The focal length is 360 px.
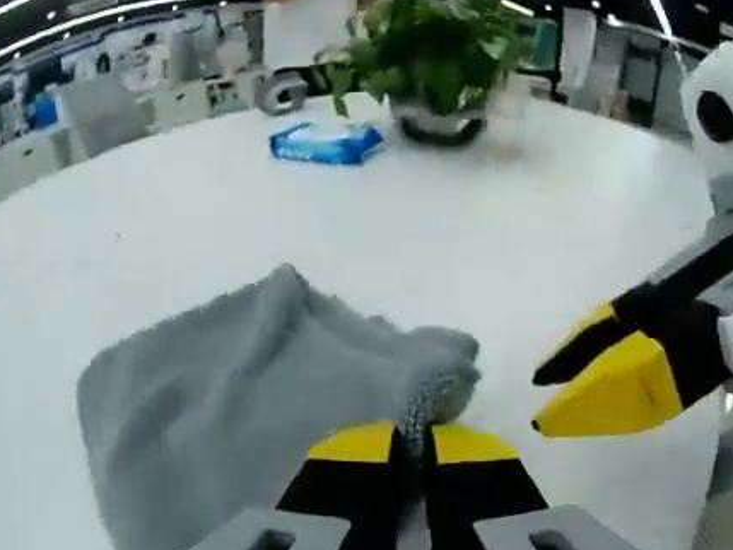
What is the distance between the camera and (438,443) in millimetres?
92

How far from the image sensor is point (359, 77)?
57.3cm

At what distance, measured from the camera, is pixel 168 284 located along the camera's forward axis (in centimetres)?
28.6

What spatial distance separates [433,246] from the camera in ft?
1.09

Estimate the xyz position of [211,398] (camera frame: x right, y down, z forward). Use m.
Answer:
(-0.079, 0.061, 0.163)

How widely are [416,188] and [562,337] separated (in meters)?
0.28

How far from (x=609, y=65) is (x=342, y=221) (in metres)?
6.27

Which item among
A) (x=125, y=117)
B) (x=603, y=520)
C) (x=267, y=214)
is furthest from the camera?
(x=125, y=117)

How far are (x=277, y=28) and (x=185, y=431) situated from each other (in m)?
1.46

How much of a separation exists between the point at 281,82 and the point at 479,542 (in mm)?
1012

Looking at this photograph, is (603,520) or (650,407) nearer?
(650,407)

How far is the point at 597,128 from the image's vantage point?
996mm

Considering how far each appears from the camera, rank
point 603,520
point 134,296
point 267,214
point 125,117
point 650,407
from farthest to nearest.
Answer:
point 125,117 > point 267,214 > point 134,296 > point 603,520 > point 650,407

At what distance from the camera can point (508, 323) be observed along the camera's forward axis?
0.25 meters

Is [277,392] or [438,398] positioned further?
[277,392]

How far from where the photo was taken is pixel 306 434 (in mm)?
151

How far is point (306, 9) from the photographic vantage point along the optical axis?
108.6 cm

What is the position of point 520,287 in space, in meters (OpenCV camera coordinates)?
(0.127, 0.011, 0.282)

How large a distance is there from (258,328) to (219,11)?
6.02 metres

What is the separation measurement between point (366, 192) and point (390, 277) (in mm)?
181

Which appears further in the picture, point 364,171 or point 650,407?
point 364,171

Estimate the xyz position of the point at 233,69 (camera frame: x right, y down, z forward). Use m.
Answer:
(-1.248, -1.828, 2.730)

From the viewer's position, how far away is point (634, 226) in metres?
0.39
